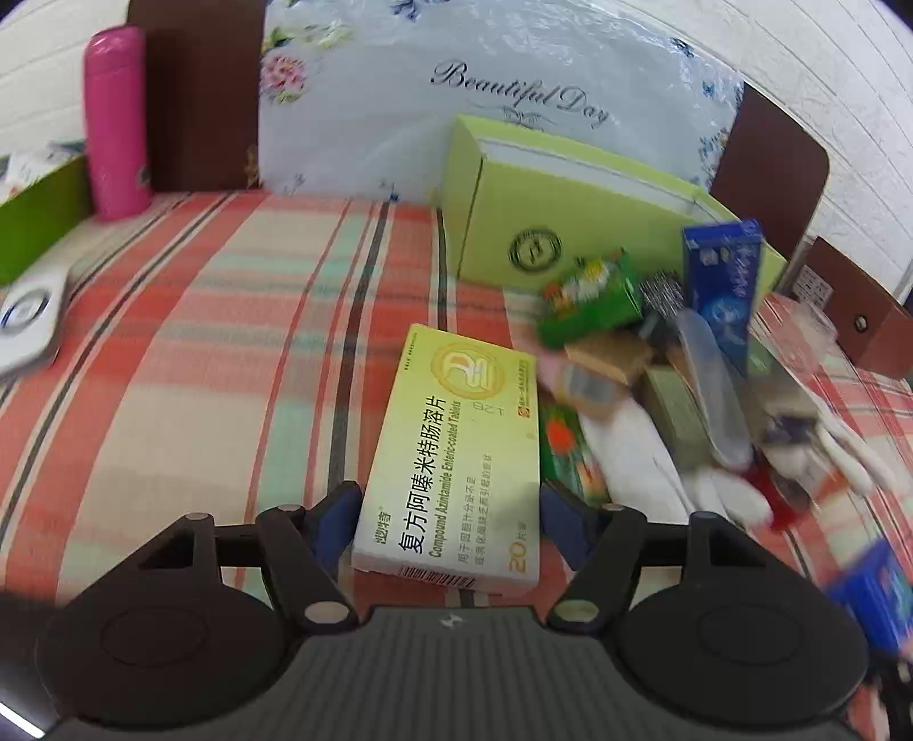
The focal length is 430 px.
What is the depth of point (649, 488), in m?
0.153
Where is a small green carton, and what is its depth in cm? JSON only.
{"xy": [594, 302], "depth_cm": 22.2}
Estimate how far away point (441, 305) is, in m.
0.258
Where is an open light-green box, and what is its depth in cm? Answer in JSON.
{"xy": [571, 228], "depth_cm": 25.1}
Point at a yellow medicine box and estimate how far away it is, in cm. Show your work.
Location: (457, 451)
Edges: (376, 445), (540, 474)
Apparent size = sqrt((540 - 376)^2 + (474 - 445)^2) = 167 px
Physical size ≈ 5.7 cm
Depth = focal length * physical size / apparent size = 430 * 5.7 / 167 = 14.7 cm
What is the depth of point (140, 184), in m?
0.287
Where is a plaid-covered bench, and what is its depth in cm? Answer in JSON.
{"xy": [229, 342], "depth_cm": 20.1}
